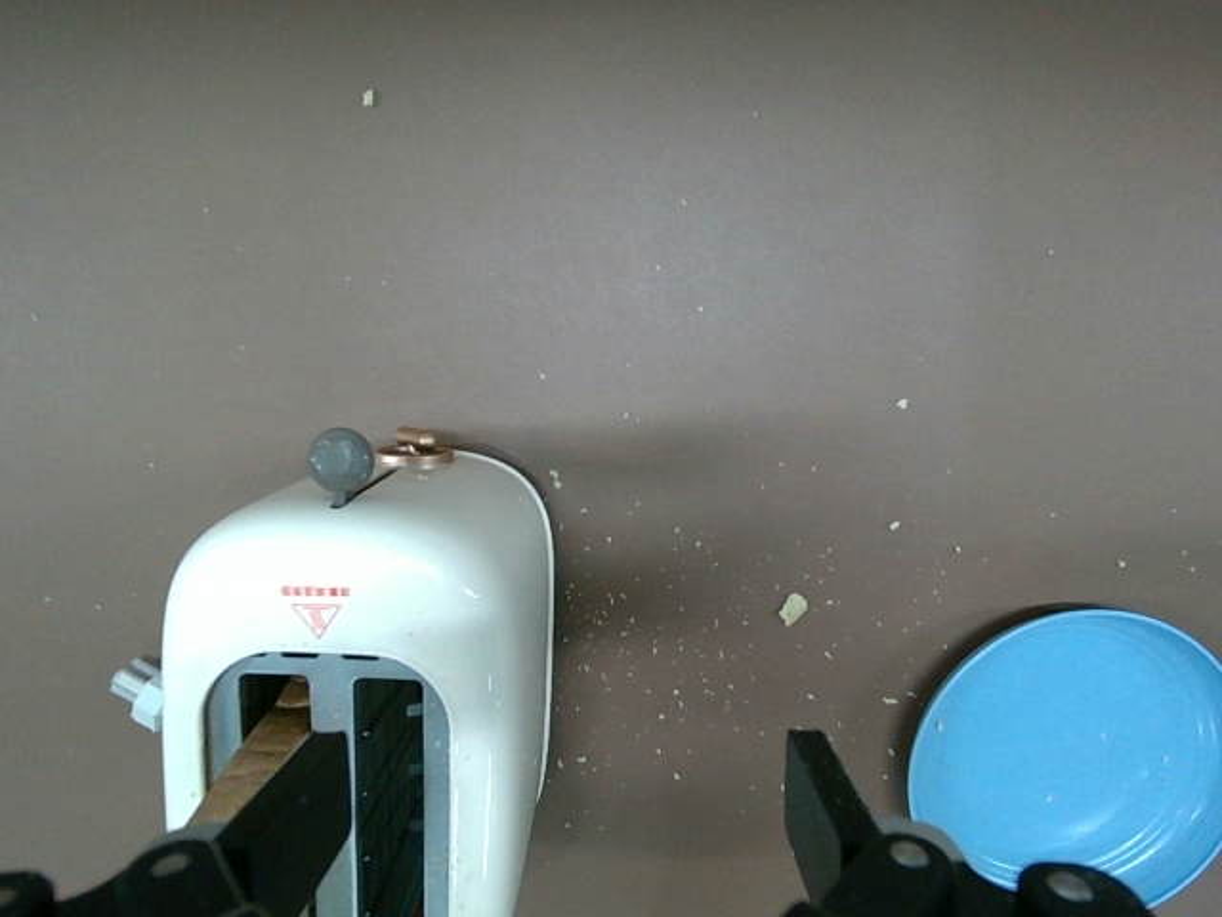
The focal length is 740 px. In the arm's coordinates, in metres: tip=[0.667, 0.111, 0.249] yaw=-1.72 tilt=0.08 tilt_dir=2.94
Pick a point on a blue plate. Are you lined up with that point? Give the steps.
Blue plate: at (1066, 746)
Spot straight below the gripper: (600, 498)
Error right in the image ≈ 0.276 m
Error up in the image ≈ -0.158 m
Image right, in the arm's axes = (cos(yaw), sin(yaw)) = (cos(-1.72), sin(-1.72)) = (-0.149, -0.989)
Image up, in the arm's axes = (-sin(yaw), cos(yaw)) = (0.989, -0.149)
Move = error right * image right + error up * image up = 0.276 * (-0.149, -0.989) + (-0.158) * (0.989, -0.149) = (-0.197, -0.249) m
New position = tip + move = (0.667, 0.111) + (-0.197, -0.249) = (0.470, -0.138) m
Distance to move = sqrt((-0.197)^2 + (-0.249)^2) = 0.318 m
Lined up (within 0.02 m)? 0.318 >= 0.02, so no
